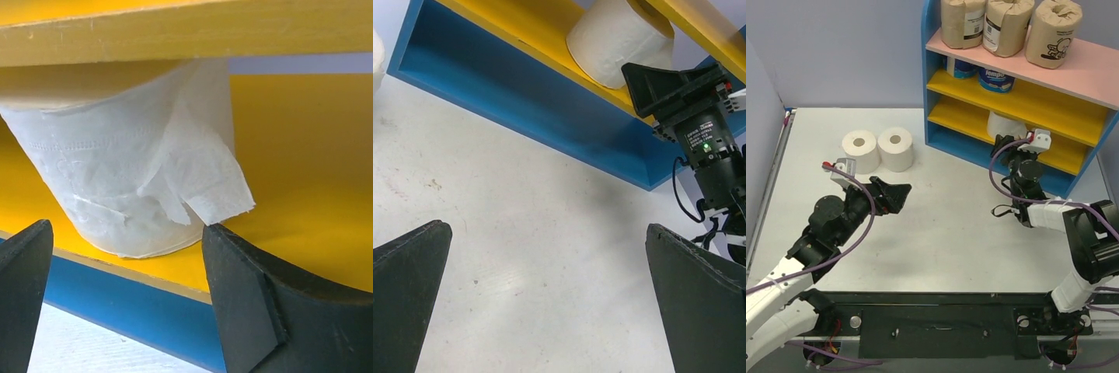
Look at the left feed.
the depth at the surface at (97, 116) (cm)?
Around 11.4 cm

Need the camera-distance difference: the surface at (246, 163) minus the white paper towel roll located at (118, 179). In cm, please.
Around 8.7 cm

Is the lowest yellow board located at (351, 155) or is the surface at (258, 254) the farther one from the camera?
The lowest yellow board located at (351, 155)

